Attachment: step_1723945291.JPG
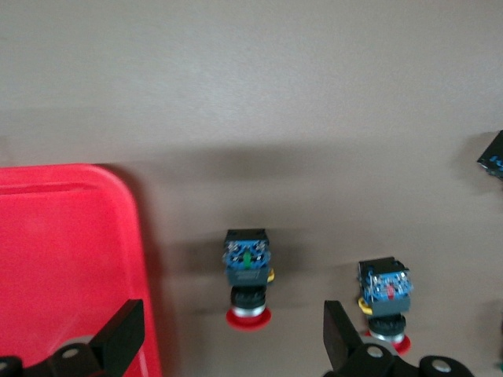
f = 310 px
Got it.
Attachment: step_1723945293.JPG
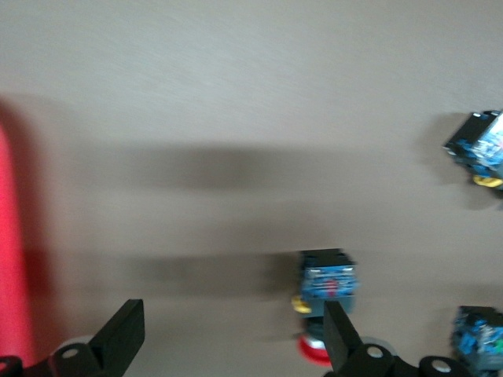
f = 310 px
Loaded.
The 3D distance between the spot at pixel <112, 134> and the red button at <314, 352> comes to 205 mm.
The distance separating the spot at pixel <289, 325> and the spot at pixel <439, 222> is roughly 145 mm.
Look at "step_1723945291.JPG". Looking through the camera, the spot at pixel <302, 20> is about 226 mm away.
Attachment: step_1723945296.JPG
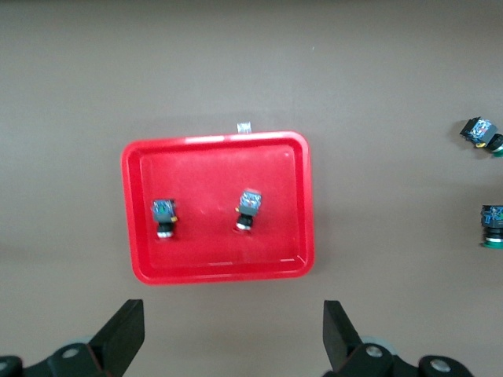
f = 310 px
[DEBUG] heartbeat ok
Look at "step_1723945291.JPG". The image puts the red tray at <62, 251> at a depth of 253 mm.
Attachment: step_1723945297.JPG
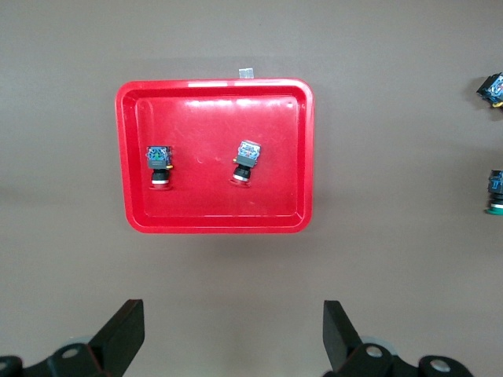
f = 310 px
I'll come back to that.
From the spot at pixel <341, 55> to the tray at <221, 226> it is 359 mm.
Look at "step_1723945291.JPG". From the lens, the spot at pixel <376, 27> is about 230 mm away.
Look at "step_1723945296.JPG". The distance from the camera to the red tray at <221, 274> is 556 mm.
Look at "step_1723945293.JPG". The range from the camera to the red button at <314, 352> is 220 mm.
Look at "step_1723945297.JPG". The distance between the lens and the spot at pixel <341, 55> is 508 mm.
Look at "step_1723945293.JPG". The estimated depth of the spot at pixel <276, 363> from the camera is 250 mm.
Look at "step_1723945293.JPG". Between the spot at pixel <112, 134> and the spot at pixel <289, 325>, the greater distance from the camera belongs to the spot at pixel <289, 325>.
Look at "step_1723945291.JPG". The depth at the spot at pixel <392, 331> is 257 mm.
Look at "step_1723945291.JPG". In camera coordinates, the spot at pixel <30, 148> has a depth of 234 mm.
